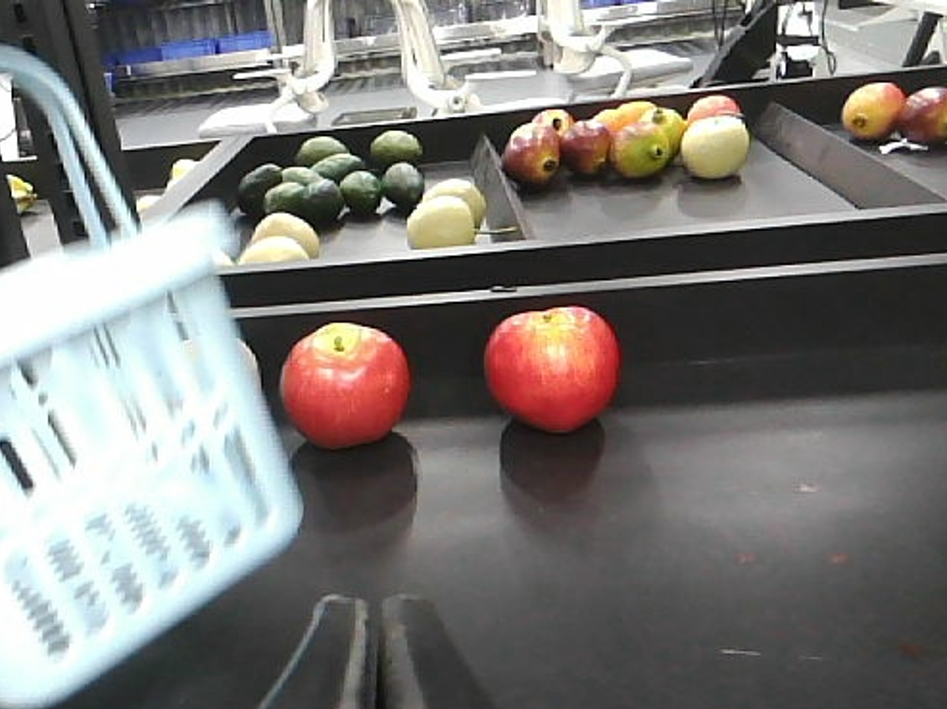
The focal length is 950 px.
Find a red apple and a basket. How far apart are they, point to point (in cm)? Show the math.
Red apple: at (344, 385), depth ≈ 68.3 cm
Basket: at (45, 452), depth ≈ 38.5 cm
Gap in the image plane ≈ 12.0 cm
Depth gap = 68.3 − 38.5 = 29.8 cm
Distance = √(gap in the image plane² + depth gap²) = √(12.0² + 29.8²) = 32.1 cm
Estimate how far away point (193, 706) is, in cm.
49.5
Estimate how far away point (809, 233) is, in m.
0.84
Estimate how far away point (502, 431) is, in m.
0.73
